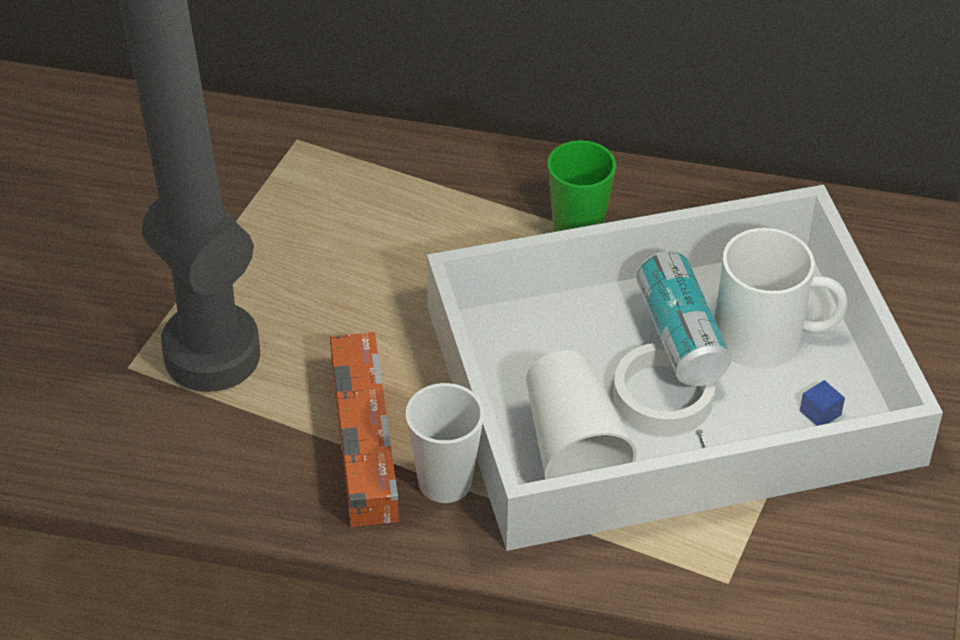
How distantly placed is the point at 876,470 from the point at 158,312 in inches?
27.59

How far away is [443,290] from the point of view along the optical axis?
200.1cm

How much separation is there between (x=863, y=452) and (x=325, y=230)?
0.591 meters

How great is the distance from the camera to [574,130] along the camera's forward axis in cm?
256.2

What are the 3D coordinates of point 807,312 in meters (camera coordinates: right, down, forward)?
(0.319, -0.007, 2.084)

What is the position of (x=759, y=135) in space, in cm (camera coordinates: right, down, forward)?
(32.7, -21.6, 250.8)

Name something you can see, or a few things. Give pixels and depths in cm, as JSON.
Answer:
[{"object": "box", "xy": [363, 430], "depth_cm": 193.1}, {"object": "cup", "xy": [444, 439], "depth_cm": 193.6}]

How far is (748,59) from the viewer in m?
2.428

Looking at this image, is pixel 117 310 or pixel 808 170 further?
pixel 808 170

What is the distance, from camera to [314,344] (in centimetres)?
205.4

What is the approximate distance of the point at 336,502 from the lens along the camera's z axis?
1927 millimetres

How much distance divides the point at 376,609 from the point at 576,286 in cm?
83.4

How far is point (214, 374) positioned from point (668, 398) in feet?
1.393

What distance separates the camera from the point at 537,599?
185.8cm

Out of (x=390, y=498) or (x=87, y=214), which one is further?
(x=87, y=214)

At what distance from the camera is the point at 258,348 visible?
2.024 metres

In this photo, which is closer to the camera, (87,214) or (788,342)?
(788,342)

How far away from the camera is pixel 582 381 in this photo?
1922mm
